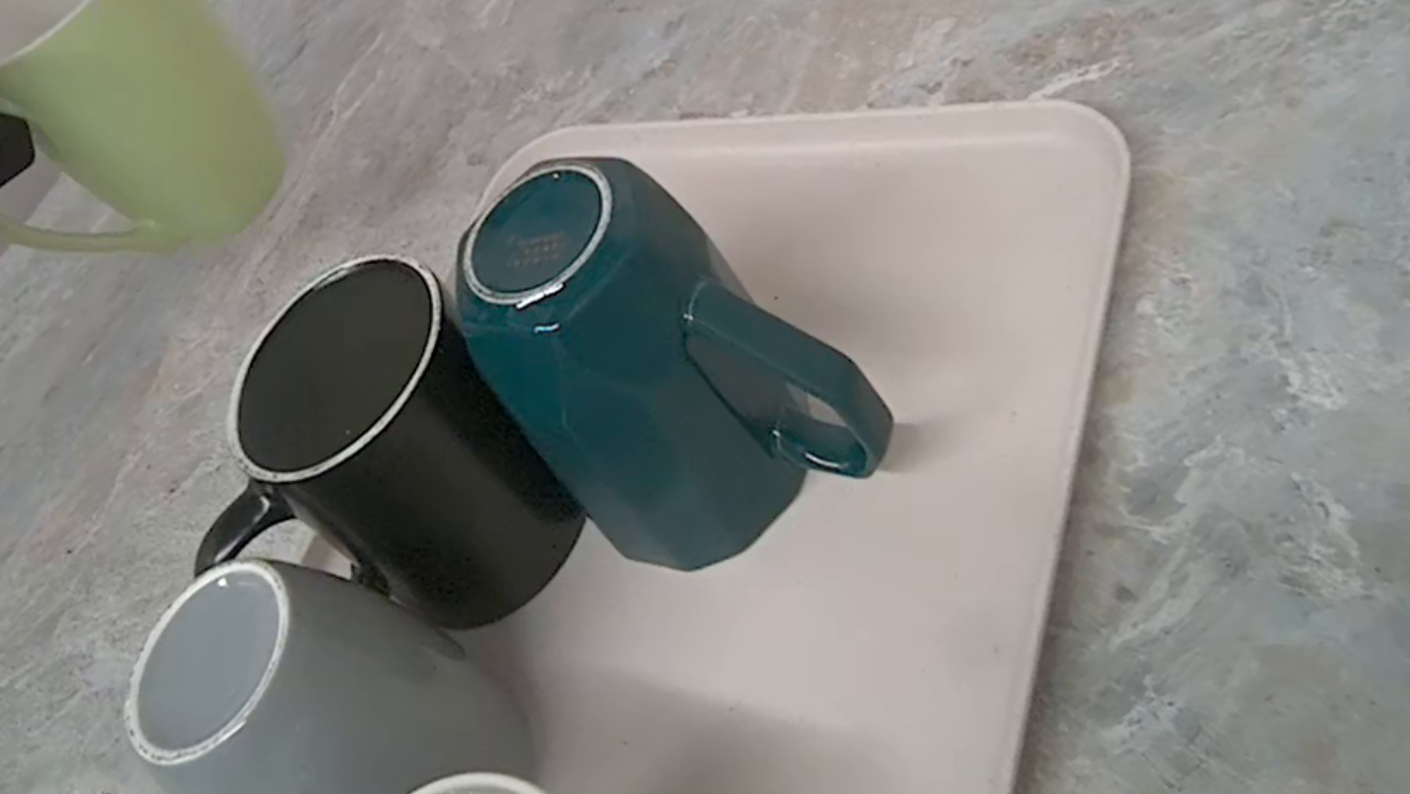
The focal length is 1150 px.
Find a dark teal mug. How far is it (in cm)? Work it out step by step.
Pixel: (676, 397)
Endpoints: (518, 180), (779, 515)
Apparent size = √((779 - 518)² + (515 - 180)²) = 425 px
True size ≈ 12.8 cm
Distance from the camera = focal length × true size / apparent size = 1150 × 12.8 / 425 = 34.6 cm
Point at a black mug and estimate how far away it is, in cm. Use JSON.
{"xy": [379, 447], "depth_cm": 33.7}
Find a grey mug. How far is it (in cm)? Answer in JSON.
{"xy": [300, 704], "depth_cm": 29.4}
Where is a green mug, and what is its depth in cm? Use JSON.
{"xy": [94, 48], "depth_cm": 40.6}
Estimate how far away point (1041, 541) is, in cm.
33.3
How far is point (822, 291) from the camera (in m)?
0.423
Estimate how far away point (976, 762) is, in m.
0.306
